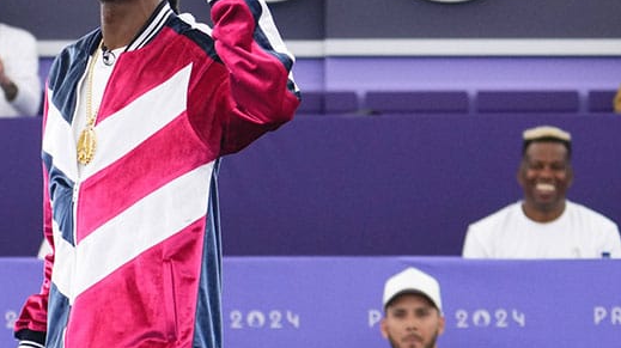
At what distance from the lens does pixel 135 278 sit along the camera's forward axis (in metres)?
7.27

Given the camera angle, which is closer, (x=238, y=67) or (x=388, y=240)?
(x=238, y=67)

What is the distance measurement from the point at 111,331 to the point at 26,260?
25.8 ft

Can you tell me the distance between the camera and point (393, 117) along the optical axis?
57.5 feet

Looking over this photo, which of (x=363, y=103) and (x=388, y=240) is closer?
(x=388, y=240)

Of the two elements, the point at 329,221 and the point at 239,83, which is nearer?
the point at 239,83

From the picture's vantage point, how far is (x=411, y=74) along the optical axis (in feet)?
71.1

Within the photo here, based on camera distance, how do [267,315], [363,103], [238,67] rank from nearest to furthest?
[238,67]
[267,315]
[363,103]

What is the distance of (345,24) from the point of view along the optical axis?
21.8m

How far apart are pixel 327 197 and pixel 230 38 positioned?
10.3 m

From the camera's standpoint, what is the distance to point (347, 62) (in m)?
21.6

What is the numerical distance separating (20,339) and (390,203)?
9.71 metres

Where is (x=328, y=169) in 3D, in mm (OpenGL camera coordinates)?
(78, 21, -17552)

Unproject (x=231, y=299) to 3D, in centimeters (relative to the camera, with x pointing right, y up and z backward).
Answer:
(-30, -47, -1521)

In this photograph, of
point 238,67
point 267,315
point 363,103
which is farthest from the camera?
point 363,103

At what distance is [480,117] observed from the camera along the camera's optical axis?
57.6 ft

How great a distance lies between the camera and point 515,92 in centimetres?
2068

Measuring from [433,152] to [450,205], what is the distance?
0.24 metres

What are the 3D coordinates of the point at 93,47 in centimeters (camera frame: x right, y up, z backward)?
(-42, 25, -783)

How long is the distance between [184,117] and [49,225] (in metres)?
0.62

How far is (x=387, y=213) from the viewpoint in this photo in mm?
17573

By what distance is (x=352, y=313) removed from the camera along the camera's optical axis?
1516cm

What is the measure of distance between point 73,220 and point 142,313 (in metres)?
0.38
